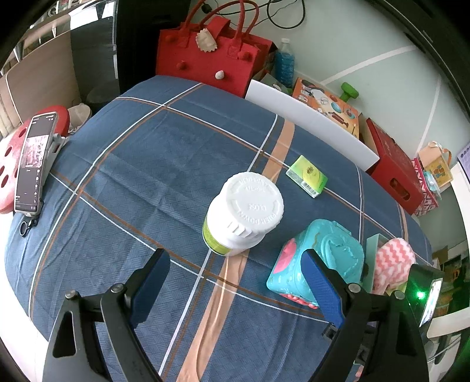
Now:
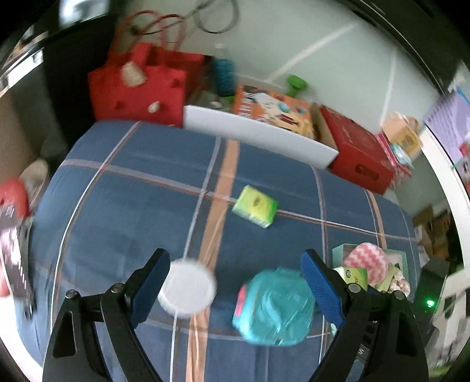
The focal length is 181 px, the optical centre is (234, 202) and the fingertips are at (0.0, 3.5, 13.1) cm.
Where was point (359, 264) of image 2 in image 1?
[390, 256]
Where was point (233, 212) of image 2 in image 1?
[287, 174]
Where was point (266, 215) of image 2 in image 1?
[317, 185]
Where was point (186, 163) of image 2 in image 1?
[246, 124]
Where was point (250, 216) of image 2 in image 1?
[302, 182]
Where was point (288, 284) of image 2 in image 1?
[343, 237]
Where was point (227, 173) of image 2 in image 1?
[283, 143]
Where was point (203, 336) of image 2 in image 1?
[230, 290]
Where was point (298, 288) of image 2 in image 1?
[351, 245]
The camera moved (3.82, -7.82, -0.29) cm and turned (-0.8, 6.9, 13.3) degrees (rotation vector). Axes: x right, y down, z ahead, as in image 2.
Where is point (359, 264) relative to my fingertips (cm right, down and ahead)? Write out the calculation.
Match in image 1: (390, 256)
Lens distortion: too large to triangulate
Depth ≈ 25.6 cm
Right of the camera ≈ 22.6 cm
Down from the camera ≈ 11.2 cm
Offset = (right, down, depth) − fingertips = (22.6, 11.2, 25.6) − (0.0, 3.5, 13.1) = (22.6, 7.7, 12.5) cm
Would the fingertips close on that exact spot? no
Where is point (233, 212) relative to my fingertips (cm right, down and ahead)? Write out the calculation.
Match in image 1: (287, 174)
Lens distortion: small
With the camera's turn undone = (287, 174) rotated by (0.8, -6.9, -13.3) degrees = (256, 163)
Parallax in y = 163 − 212 = -49 px
Pixels from centre = 163 − 202 = -39 px
Depth = (focal length × move down − pixels from centre × move ahead) / parallax = (181 × (-7.82) − (-39) × (-0.29)) / (-49) = (-1415.42 − 11.31) / (-49) = -1426.73 / (-49) = 29.1 cm
Right of the camera = (x − centre x) × depth / focal length = (233 − 234) × 29.1 / 181 = -0.2 cm
Down from the camera = (y − centre y) × depth / focal length = (212 − 202) × 29.1 / 181 = 1.6 cm
Offset = (right, down, depth) − fingertips = (-0.2, 1.6, 29.1) − (0.0, 3.5, 13.1) = (-0.2, -1.9, 16.0) cm
Would the fingertips close on that exact spot? no
